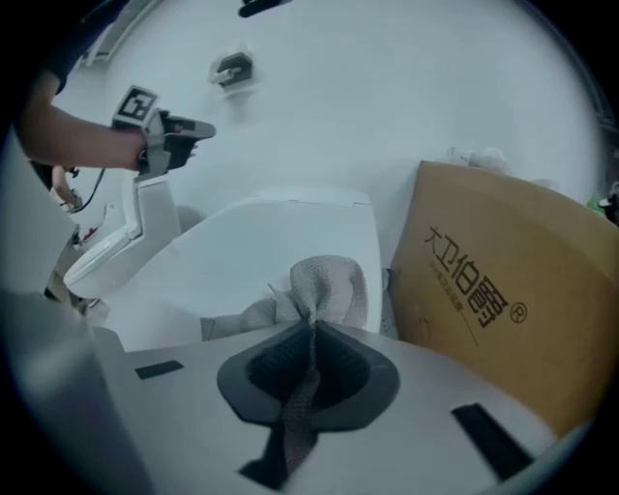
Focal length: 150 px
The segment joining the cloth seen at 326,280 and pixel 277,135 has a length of 28 inches.
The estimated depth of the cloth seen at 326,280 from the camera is 5 inches.
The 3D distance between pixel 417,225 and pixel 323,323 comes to 24 inches.
